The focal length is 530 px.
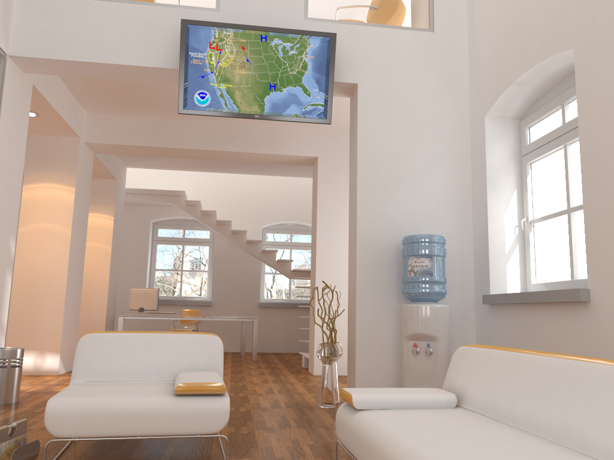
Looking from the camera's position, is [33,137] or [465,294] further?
[33,137]

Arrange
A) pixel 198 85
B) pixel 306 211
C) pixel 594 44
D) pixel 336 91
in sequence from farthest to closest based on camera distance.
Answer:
pixel 306 211 > pixel 336 91 > pixel 198 85 > pixel 594 44

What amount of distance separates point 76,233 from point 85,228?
1.34ft

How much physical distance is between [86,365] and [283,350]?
25.8 feet

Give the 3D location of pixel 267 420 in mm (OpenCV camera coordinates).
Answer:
(-295, 1434, 3994)

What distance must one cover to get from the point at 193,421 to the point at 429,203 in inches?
122

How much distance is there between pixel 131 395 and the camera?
110 inches

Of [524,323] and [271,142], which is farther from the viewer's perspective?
[271,142]

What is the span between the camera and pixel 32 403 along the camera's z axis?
14.8ft

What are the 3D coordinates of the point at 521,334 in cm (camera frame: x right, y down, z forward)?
(165, 81, 410)

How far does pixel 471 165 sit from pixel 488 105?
23.5 inches

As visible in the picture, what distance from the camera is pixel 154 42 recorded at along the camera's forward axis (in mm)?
4875

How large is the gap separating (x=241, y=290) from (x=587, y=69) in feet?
27.8

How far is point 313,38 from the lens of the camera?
4821 millimetres

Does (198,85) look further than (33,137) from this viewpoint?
No

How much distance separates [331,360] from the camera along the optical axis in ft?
15.2

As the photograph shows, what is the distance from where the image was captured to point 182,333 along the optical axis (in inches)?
137

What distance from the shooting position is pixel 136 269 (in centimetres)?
1074

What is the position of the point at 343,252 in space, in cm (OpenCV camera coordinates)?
(50, 31, 732)

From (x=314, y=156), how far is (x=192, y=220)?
474 centimetres

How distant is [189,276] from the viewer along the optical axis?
1291 centimetres

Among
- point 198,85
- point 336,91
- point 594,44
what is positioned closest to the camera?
point 594,44

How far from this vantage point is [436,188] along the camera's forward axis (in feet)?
16.5
